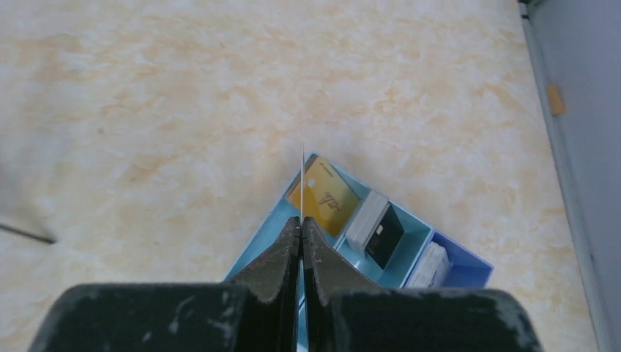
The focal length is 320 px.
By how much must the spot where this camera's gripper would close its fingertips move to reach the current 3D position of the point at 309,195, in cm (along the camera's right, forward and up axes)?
(0.3, 18.2, 0.3)

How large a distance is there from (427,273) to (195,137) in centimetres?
30.8

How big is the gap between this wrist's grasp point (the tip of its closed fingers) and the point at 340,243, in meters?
0.187

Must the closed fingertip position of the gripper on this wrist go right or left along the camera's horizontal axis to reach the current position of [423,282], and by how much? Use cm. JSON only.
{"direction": "right", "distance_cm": 11.5}

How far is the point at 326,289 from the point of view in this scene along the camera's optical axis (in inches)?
2.74

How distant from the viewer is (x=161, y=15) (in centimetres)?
42.5

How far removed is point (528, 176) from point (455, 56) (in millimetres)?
197

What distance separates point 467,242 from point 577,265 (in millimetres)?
153

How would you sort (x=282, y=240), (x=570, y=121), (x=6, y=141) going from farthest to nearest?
1. (x=570, y=121)
2. (x=6, y=141)
3. (x=282, y=240)

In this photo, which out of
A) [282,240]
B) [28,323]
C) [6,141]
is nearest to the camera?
[282,240]

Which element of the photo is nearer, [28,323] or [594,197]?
[28,323]

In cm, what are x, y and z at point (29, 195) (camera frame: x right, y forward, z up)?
(-32.5, 36.1, -2.0)

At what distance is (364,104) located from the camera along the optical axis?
426 millimetres

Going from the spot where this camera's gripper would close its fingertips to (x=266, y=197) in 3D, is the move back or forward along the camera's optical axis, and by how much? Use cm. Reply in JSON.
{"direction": "forward", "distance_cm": 23.8}

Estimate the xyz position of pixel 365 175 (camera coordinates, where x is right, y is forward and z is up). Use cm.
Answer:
(6.9, 40.5, 0.3)

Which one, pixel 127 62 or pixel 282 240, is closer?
pixel 282 240

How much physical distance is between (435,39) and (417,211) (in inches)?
10.12

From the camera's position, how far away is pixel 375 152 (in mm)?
413

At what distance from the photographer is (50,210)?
360 millimetres

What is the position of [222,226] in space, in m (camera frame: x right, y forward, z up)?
(-0.104, 0.375, -0.058)

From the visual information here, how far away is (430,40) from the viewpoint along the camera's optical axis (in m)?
0.459

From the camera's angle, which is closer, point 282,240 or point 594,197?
point 282,240

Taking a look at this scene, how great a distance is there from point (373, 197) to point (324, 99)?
17.2 centimetres

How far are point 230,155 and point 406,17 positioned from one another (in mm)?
326

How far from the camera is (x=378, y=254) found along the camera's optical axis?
13.37 inches

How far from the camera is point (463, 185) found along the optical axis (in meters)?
0.415

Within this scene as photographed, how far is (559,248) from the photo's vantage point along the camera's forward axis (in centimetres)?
41.0
